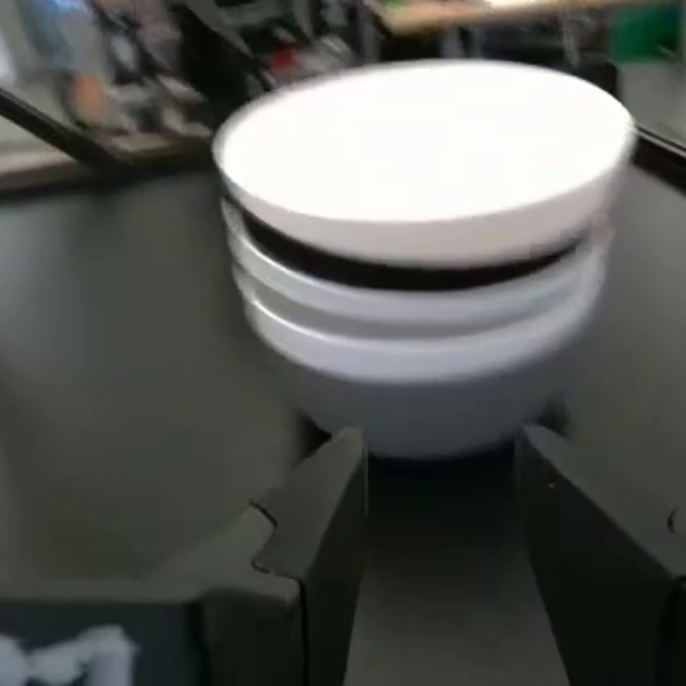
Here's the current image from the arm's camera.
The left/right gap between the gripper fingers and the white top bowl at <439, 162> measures 1cm right.
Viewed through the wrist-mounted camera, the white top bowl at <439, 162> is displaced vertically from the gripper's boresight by 4cm up.
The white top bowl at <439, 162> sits 22cm from the camera.
